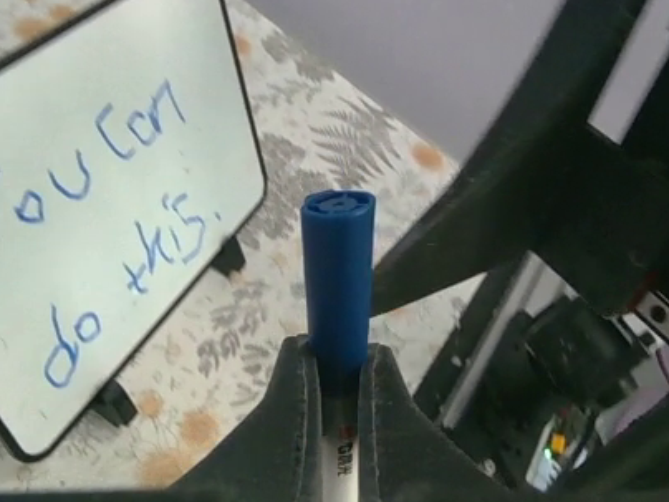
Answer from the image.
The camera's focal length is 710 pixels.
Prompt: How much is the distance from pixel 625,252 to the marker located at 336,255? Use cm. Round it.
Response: About 14 centimeters

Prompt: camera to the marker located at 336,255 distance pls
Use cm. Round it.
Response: About 12 centimeters

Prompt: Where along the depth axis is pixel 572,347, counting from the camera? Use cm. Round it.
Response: About 52 centimeters

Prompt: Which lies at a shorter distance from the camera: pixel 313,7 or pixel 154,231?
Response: Pixel 154,231

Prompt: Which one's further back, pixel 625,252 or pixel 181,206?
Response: Pixel 181,206

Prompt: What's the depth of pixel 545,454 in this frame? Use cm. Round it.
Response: About 59 centimeters

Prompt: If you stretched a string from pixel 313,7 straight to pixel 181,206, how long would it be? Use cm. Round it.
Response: About 45 centimeters

